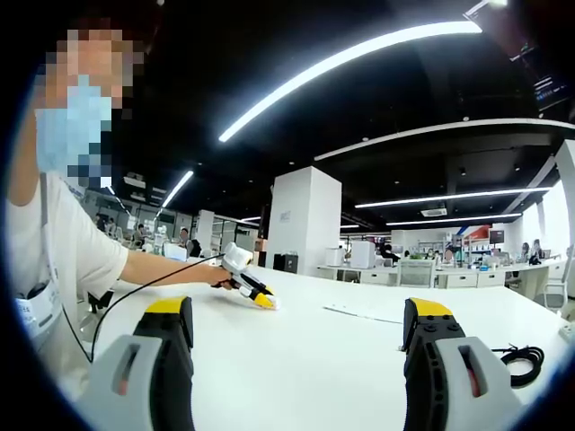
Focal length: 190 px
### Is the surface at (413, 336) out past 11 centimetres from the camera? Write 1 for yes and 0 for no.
0

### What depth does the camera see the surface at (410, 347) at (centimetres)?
7.0 centimetres.

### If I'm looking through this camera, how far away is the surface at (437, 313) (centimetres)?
7.5 centimetres.

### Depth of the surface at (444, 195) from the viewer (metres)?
3.971 metres.

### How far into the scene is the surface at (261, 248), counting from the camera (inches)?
162.6 inches.

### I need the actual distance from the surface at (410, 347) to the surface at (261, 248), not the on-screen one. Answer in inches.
165.1 inches.

